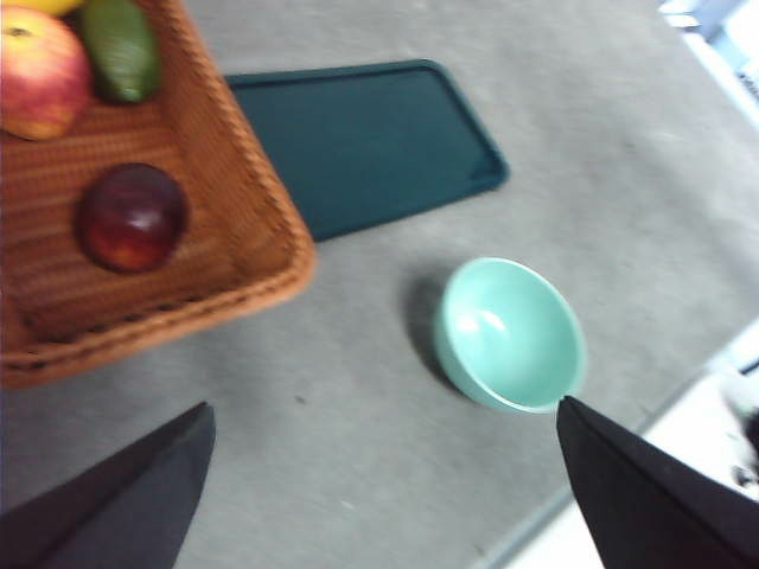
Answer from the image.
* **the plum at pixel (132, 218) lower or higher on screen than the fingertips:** higher
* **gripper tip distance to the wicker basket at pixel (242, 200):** 28 cm
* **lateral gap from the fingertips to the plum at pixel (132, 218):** left by 15 cm
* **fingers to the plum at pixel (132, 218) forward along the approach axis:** 19 cm
